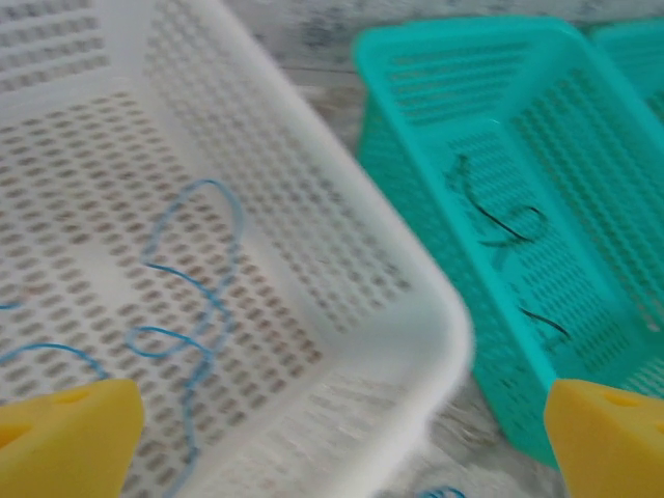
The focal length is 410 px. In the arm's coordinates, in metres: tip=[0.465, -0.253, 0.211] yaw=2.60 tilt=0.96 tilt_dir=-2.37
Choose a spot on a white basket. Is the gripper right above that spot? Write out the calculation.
White basket: pixel (132, 99)
Going straight down, the gripper lands at: (244, 434)
Error right in the image ≈ -0.111 m
Error up in the image ≈ 0.234 m
Image right, in the arm's axes = (cos(yaw), sin(yaw)) = (cos(2.60), sin(2.60)) = (-0.857, 0.516)
Image up, in the arm's axes = (-sin(yaw), cos(yaw)) = (-0.516, -0.857)
Move = error right × image right + error up × image up = -0.111 × (-0.857, 0.516) + 0.234 × (-0.516, -0.857) = (-0.026, -0.258) m
Target = tip + move = (0.465, -0.253) + (-0.026, -0.258) = (0.439, -0.511) m
Distance to move = √((-0.026)² + (-0.258)²) = 0.259 m
Lined up (within 0.02 m)? 0.259 ≥ 0.02, so no
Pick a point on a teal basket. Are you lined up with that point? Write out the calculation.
Teal basket: pixel (510, 144)
Going straight down, the gripper lands at: (244, 434)
Error right in the image ≈ 0.255 m
Error up in the image ≈ 0.290 m
Image right, in the arm's axes = (cos(yaw), sin(yaw)) = (cos(2.60), sin(2.60)) = (-0.857, 0.516)
Image up, in the arm's axes = (-sin(yaw), cos(yaw)) = (-0.516, -0.857)
Move = error right × image right + error up × image up = 0.255 × (-0.857, 0.516) + 0.290 × (-0.516, -0.857) = (-0.368, -0.117) m
Target = tip + move = (0.465, -0.253) + (-0.368, -0.117) = (0.097, -0.370) m
Distance to move = √((-0.368)² + (-0.117)²) = 0.386 m
Lined up (within 0.02 m)? 0.386 ≥ 0.02, so no
